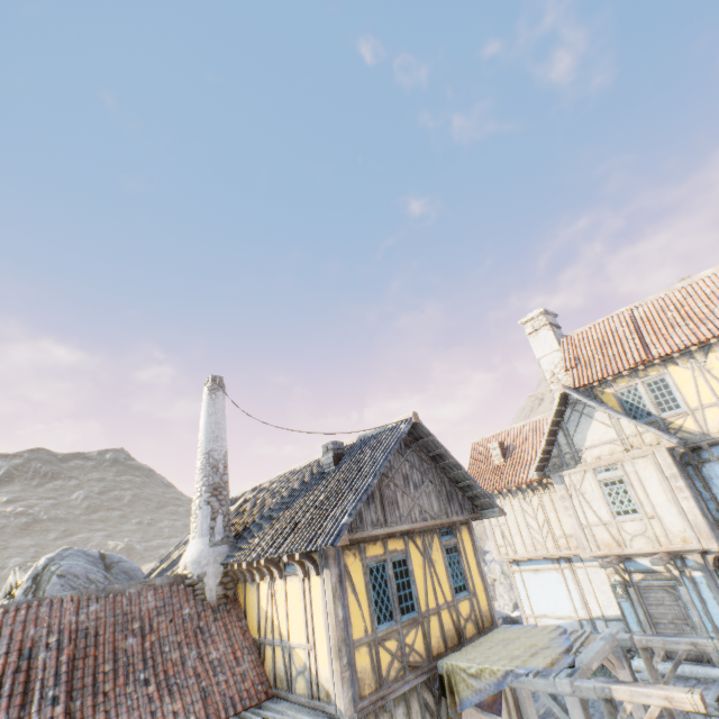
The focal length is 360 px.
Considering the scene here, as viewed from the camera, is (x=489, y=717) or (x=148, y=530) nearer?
(x=489, y=717)

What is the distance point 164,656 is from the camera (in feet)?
27.6

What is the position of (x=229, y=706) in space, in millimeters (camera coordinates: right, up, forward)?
(-2830, -7558, 7840)

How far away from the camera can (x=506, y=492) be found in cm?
1702

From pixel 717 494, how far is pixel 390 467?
432 inches

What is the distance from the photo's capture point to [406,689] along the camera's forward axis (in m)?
7.73

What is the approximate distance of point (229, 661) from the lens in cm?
877

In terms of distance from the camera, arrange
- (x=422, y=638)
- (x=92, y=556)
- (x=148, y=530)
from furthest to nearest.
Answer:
(x=148, y=530), (x=92, y=556), (x=422, y=638)

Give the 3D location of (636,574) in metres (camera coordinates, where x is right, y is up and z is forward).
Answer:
(9.33, -7.25, 12.11)

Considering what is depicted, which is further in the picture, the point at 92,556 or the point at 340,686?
the point at 92,556

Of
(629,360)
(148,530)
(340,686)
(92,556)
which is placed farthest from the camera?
(148,530)

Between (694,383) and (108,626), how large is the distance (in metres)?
18.4

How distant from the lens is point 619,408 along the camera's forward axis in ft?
44.5

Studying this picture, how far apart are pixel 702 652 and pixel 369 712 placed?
10808 millimetres

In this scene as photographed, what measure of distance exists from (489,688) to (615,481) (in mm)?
8826

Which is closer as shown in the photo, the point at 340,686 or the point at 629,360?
the point at 340,686

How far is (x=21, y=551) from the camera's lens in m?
55.8

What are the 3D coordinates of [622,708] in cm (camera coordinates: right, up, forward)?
(443, -587, 605)

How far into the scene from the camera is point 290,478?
541 inches

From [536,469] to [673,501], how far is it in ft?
13.9

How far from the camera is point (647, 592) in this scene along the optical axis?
1187 centimetres

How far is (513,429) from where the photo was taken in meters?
19.4

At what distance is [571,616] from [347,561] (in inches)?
503
